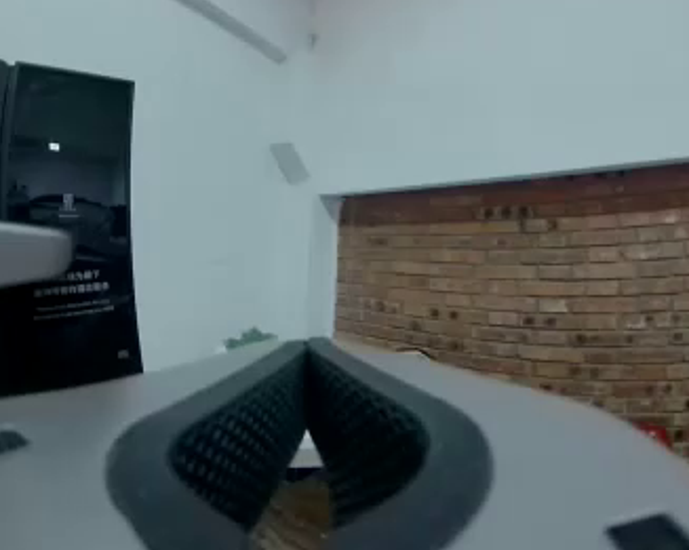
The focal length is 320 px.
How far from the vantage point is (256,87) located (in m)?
1.245

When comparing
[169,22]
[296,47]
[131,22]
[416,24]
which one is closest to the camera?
[131,22]

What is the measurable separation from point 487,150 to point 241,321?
1194mm

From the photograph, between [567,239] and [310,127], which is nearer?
[567,239]

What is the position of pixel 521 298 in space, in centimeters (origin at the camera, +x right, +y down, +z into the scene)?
(65.5, 11.0, 116.1)

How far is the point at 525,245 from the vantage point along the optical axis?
1.139 meters

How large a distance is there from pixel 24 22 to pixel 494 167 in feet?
5.323

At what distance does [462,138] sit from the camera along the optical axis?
1.094 metres

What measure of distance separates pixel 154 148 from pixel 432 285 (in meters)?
1.208

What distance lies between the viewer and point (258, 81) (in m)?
1.251

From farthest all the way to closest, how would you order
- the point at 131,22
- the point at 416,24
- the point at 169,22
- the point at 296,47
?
1. the point at 296,47
2. the point at 416,24
3. the point at 169,22
4. the point at 131,22

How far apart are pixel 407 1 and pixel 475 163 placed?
886 millimetres

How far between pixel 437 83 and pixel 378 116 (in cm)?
29.5

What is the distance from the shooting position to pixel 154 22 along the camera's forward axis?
782 mm

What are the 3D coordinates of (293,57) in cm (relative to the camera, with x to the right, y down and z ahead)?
(-24.2, -109.4, 134.6)

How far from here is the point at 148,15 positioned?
29.67 inches

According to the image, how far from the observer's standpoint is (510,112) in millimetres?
987

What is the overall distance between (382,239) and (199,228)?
2.646 feet

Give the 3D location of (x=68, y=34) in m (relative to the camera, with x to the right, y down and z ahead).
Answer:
(-0.854, -0.681, 0.565)

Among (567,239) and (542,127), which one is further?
(567,239)

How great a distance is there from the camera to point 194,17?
0.907 metres

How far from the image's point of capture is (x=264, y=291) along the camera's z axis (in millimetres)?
1455

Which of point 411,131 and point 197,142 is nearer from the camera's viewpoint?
point 197,142
